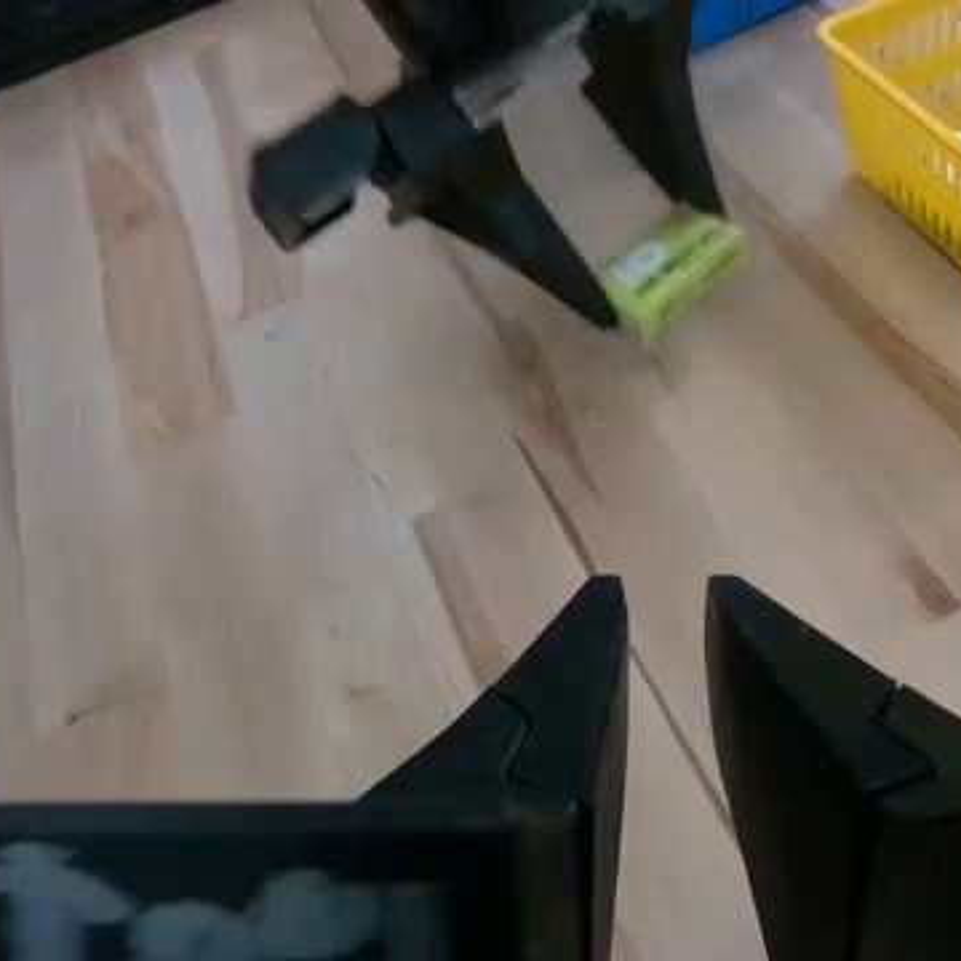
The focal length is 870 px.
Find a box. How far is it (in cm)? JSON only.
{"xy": [671, 273], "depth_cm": 29.5}
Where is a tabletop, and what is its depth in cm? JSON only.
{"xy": [153, 535], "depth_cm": 30.0}
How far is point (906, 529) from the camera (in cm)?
25.5
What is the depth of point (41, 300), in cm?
38.4
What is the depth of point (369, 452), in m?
0.305
